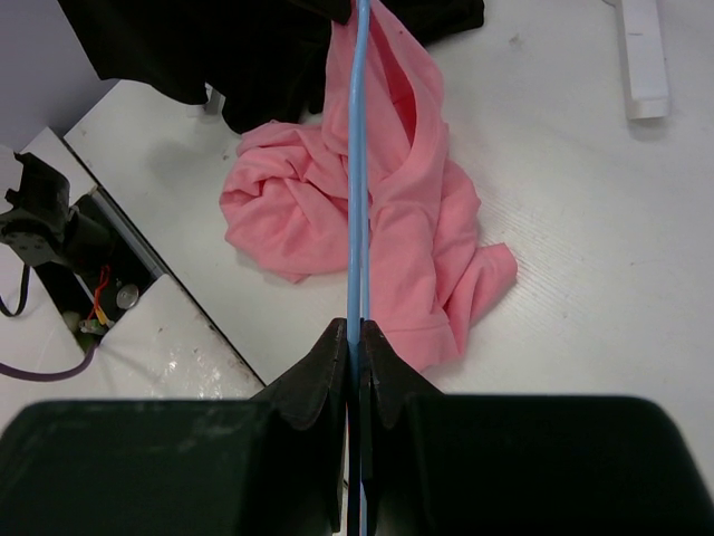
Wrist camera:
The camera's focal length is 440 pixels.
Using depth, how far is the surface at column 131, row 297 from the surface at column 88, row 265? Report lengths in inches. approx. 2.5 inches
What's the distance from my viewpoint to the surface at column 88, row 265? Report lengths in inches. approx. 19.8 inches
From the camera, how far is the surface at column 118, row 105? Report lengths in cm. approx. 64.9 centimetres
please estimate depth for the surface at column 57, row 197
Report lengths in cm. approx. 44.1 centimetres
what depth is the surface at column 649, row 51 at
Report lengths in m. approx. 0.400 metres
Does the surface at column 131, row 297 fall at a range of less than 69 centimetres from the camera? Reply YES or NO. YES
